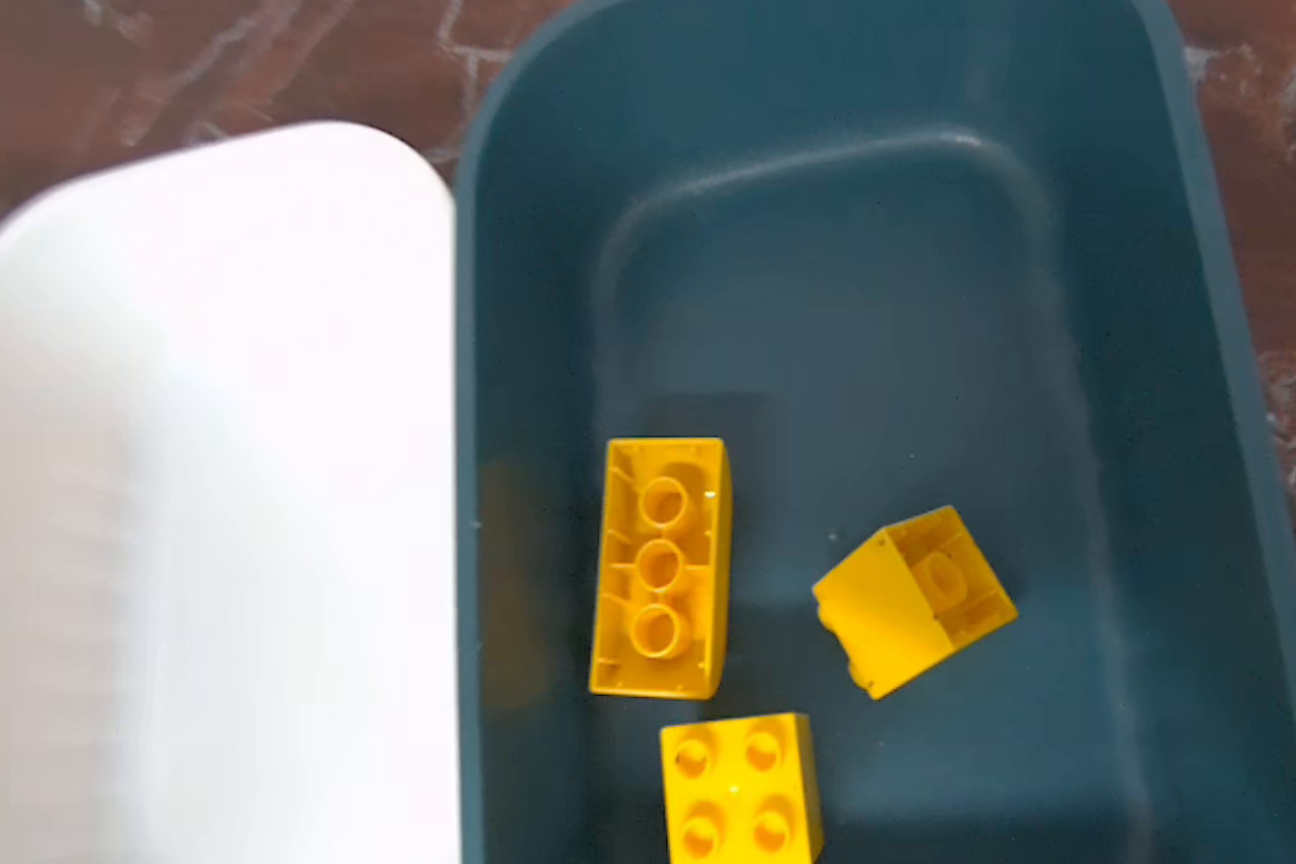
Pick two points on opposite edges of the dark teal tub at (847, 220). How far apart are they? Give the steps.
Physical size ≈ 16.3 cm
Edge pixels: (463, 643), (1279, 483)
Apparent size = √((1279 − 463)² + (643 − 483)²) = 832 px
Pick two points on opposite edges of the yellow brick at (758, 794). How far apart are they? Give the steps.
Physical size ≈ 3.4 cm
Edge pixels: (666, 803), (816, 790)
Apparent size = √((816 − 666)² + (803 − 790)²) = 151 px
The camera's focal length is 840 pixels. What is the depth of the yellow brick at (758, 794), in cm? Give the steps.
Distance = focal length × physical size ÷ apparent size = 840 × 3.4 ÷ 151 = 18.9 cm
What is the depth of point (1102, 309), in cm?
21.5
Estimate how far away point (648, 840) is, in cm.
22.7
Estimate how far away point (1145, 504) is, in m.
0.200
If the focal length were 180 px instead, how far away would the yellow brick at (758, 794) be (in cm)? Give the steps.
Distance = focal length × physical size ÷ apparent size = 180 × 3.4 ÷ 151 = 4.1 cm
